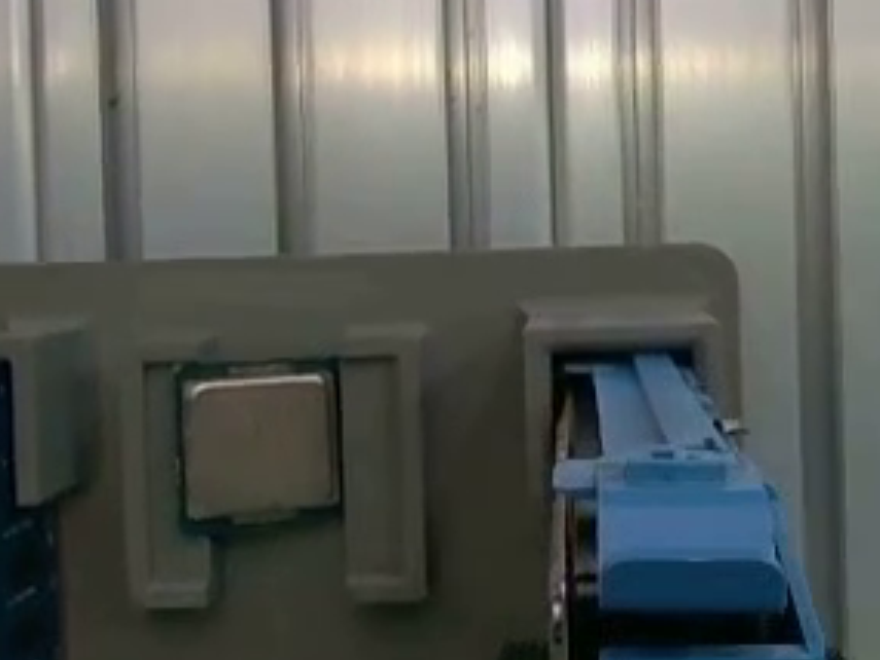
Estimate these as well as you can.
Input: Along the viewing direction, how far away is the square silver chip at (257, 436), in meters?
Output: 0.266 meters
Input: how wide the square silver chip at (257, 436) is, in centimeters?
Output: 3.2 centimeters
